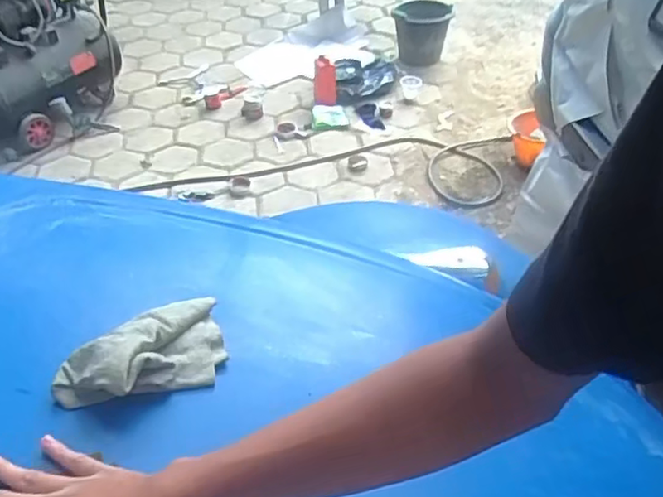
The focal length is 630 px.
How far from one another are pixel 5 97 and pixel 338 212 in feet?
5.775

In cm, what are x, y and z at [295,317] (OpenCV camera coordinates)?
(-3.8, 7.3, 67.3)

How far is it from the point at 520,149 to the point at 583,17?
97.4cm

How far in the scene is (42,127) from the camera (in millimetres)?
2387

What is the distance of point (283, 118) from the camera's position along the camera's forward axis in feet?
8.345

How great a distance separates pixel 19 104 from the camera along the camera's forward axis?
231.8 centimetres

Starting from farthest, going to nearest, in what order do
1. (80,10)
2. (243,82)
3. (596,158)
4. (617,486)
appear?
(243,82) → (80,10) → (596,158) → (617,486)

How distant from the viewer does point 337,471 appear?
40.7 cm

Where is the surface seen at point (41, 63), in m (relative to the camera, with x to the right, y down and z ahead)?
(-1.054, -0.674, 2.313)

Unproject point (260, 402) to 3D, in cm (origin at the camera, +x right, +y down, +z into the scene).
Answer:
(-6.4, 13.9, 57.5)

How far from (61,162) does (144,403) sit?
1984mm

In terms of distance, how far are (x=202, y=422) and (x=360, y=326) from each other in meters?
0.203

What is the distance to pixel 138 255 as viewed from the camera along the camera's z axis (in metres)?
0.722

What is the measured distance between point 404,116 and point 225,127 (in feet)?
2.290

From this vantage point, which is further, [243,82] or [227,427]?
[243,82]

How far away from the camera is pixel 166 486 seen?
41.3 centimetres

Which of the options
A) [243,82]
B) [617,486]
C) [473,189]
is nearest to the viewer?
[617,486]

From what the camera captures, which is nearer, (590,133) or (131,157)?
(590,133)

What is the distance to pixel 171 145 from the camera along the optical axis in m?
2.414

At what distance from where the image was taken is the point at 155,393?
1.817 ft

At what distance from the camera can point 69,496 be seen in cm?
44.5

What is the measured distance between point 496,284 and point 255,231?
353 millimetres

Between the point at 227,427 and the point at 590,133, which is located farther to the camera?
the point at 590,133
